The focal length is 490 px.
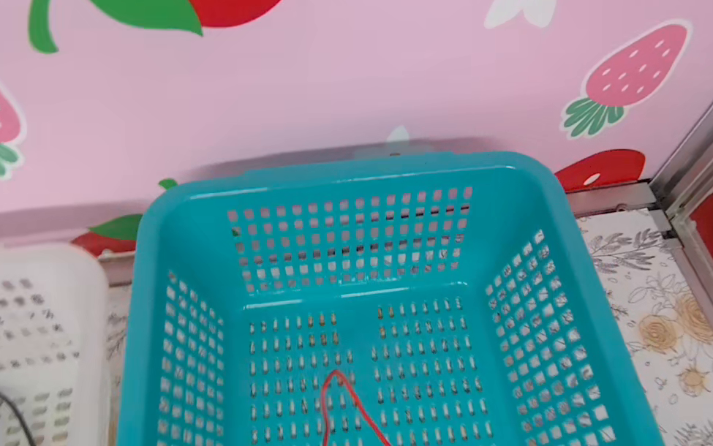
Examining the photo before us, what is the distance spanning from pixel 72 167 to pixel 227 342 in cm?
15.6

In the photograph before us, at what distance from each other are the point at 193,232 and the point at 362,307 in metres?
0.139

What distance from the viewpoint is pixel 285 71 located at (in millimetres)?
316

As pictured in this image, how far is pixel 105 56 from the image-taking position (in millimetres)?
286

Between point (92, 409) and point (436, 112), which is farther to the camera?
point (436, 112)

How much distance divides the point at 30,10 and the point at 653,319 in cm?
45.4

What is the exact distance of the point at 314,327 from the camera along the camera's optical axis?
0.371 metres

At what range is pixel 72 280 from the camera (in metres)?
0.280

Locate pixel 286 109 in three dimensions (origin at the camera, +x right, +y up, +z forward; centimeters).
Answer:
(-4.8, 7.0, 33.8)

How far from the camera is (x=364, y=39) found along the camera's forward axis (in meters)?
0.309

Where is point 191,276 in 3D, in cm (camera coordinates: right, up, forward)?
(-10.9, -3.3, 31.8)

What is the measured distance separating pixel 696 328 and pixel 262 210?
1.119ft

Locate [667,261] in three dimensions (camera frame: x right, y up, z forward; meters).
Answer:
(0.258, -0.031, 0.413)

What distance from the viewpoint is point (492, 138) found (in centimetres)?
39.7

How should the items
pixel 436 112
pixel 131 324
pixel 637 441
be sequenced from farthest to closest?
pixel 436 112 → pixel 131 324 → pixel 637 441

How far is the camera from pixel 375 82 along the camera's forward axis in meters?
0.335

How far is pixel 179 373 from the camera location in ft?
0.911

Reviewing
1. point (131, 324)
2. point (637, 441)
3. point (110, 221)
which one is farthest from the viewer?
point (110, 221)

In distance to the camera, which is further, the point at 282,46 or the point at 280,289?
the point at 280,289

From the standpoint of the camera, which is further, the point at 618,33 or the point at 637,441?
the point at 618,33

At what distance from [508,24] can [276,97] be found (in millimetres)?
152

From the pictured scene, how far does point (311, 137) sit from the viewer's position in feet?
1.182

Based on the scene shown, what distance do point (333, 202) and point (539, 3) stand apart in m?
0.168
